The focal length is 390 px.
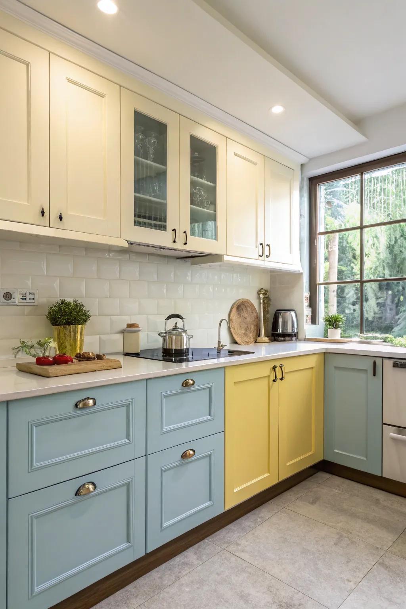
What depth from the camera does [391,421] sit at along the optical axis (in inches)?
98.6

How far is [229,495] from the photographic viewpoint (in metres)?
2.08

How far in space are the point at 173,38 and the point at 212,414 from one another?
1.83 m

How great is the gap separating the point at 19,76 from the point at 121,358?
1.38 meters

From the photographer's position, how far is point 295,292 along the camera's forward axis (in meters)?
3.45

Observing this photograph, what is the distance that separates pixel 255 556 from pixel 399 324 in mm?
1968

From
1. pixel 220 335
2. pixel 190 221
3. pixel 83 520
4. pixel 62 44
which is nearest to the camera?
pixel 83 520

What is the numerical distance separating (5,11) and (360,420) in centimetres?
291

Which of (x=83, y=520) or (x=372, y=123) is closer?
(x=83, y=520)

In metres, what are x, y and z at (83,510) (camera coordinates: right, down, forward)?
(-0.44, 0.77, 1.47)

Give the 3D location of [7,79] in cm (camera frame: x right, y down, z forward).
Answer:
(-80, -92, 160)

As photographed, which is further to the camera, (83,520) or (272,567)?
(272,567)

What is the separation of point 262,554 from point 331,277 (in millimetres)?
2273

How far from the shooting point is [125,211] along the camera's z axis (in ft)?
6.61

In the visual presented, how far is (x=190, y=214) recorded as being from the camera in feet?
7.75

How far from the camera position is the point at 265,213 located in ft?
9.67

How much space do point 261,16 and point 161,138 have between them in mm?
767

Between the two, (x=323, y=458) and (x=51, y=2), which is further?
(x=323, y=458)

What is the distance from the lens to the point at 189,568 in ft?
5.80

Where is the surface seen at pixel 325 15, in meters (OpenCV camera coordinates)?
(0.61, -1.43, 1.95)

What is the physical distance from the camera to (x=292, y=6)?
1.90 meters

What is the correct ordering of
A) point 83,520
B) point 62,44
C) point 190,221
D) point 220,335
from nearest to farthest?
point 83,520 → point 62,44 → point 190,221 → point 220,335

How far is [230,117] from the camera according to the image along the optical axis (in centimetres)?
261
